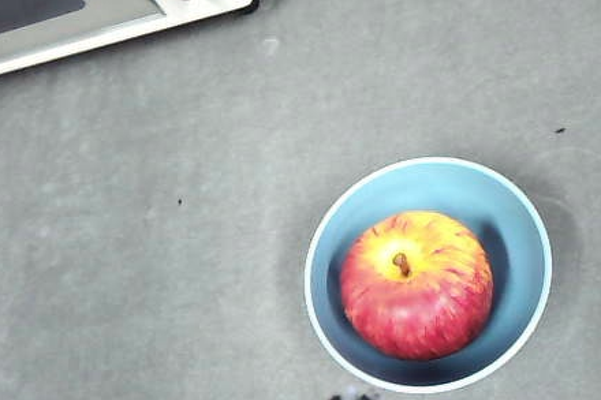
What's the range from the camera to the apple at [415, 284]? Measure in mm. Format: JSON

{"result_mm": 285}

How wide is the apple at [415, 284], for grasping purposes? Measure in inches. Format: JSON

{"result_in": 2.9}

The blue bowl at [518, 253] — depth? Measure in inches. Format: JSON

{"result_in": 12.2}

